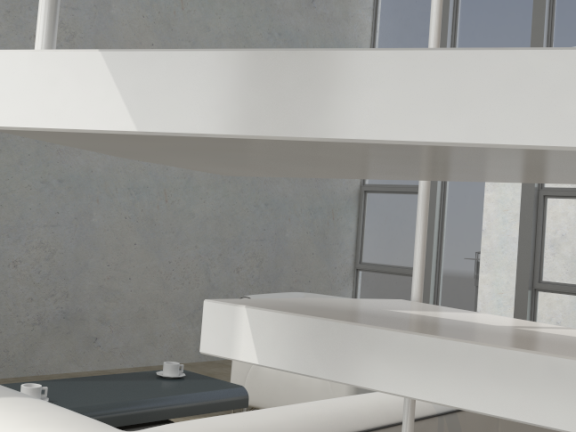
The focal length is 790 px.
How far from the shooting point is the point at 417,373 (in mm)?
719

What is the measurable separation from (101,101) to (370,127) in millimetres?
194

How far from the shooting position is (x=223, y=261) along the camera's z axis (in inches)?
256

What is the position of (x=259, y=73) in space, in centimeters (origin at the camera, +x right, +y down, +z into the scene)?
(-2, -9, 51)

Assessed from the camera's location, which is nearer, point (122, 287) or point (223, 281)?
point (122, 287)

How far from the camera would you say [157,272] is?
5.99 m

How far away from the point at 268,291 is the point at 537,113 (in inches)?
256

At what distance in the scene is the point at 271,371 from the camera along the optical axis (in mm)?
4435

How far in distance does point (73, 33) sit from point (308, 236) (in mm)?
2929

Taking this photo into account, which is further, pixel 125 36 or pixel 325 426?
pixel 125 36

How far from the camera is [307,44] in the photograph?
7.16 metres

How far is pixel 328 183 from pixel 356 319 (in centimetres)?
669

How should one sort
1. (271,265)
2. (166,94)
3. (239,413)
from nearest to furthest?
1. (166,94)
2. (239,413)
3. (271,265)

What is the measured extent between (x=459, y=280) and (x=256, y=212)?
6.28ft

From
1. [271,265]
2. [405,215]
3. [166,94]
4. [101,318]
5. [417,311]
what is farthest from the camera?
[405,215]

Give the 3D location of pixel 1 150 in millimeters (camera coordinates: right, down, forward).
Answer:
(-1843, -423, 4998)

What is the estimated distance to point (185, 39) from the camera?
20.0 ft

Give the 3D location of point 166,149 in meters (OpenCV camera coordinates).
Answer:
(-0.10, -0.05, 0.63)

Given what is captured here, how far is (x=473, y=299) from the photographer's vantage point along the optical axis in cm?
699

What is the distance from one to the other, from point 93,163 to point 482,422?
13.2 feet

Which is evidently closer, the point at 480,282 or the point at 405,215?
the point at 480,282

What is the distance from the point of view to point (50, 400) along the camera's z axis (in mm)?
2944

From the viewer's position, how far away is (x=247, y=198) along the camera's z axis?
667cm
